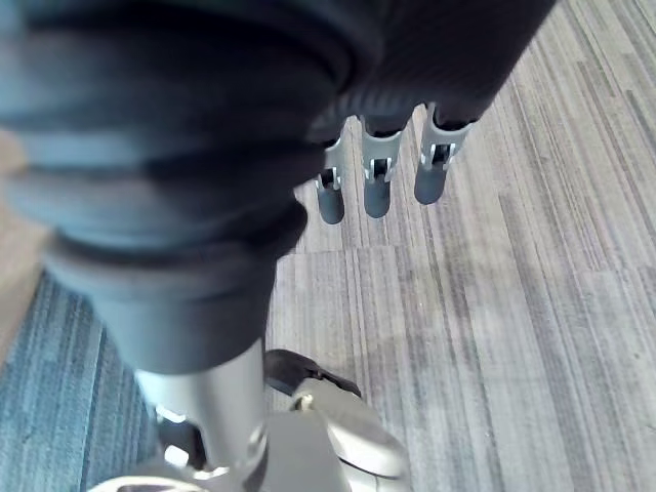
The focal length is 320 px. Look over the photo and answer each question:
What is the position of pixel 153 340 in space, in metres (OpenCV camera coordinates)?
(-0.036, 0.018, 0.074)

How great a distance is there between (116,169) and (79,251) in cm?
2.1

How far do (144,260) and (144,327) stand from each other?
0.02 m

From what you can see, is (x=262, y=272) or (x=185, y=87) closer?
(x=185, y=87)

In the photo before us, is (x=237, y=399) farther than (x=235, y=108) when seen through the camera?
Yes

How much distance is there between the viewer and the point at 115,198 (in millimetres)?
55

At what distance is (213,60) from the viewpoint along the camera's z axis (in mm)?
48

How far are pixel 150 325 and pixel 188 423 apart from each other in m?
0.04

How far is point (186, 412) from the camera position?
0.09 metres

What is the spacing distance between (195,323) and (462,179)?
2.222 ft

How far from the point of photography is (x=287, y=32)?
0.168ft

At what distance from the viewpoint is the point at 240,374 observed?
8.8 centimetres

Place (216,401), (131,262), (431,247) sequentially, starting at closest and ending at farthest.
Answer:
(131,262)
(216,401)
(431,247)

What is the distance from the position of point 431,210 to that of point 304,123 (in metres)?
0.61

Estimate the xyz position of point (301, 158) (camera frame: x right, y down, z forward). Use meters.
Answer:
(-0.002, -0.021, 0.066)

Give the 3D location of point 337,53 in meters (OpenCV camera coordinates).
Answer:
(0.004, -0.037, 0.057)

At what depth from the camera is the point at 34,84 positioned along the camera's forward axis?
0.150 feet

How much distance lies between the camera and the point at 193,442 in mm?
95

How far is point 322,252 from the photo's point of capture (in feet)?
2.00

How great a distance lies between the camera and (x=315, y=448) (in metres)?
0.15

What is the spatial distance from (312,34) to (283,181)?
0.03 m

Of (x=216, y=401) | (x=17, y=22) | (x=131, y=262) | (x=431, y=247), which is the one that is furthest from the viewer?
(x=431, y=247)
